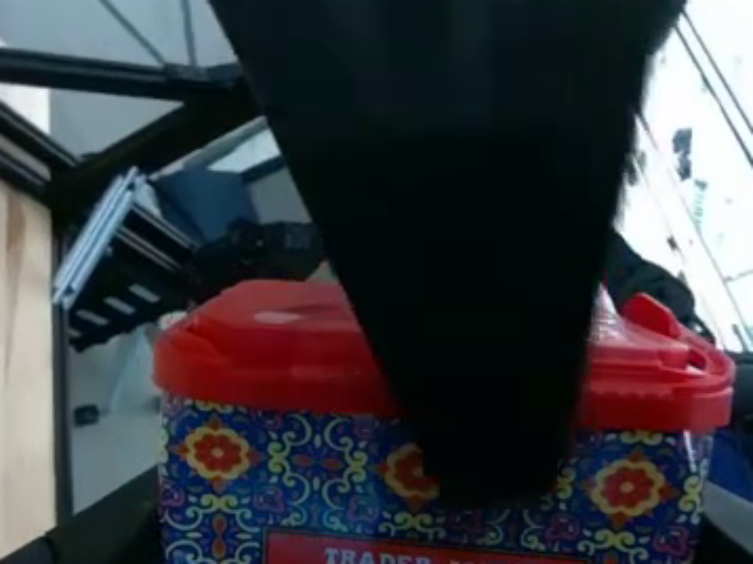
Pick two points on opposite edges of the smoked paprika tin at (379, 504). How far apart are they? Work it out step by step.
True size ≈ 5.7 cm
Opposite edges: (161, 503), (700, 507)
Size in pixels = √((700 - 161)² + (507 - 503)²) = 539 px
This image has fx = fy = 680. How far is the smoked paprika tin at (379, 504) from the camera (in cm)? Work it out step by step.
Distance from the camera = focal length × true size / size in pixels = 680 × 5.7 / 539 = 7.2 cm
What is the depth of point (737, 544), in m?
0.07
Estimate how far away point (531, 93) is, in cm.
4.8
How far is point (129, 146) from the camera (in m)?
0.65
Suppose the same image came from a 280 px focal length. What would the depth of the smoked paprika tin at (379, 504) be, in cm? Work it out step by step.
Distance from the camera = focal length × true size / size in pixels = 280 × 5.7 / 539 = 3.0 cm
